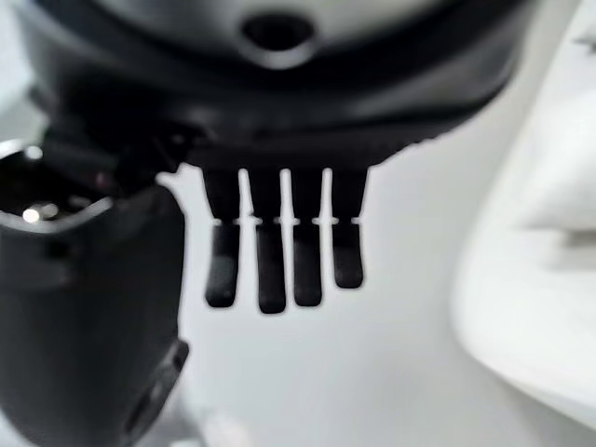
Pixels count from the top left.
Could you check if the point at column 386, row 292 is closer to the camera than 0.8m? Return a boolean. True
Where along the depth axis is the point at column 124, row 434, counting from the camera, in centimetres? ~7.2cm.
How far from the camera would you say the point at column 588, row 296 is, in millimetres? ~328mm.
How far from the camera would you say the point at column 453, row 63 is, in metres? ~0.051m.
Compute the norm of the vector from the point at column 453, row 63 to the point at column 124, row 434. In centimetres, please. ~11.2cm.
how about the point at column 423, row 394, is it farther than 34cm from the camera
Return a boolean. True
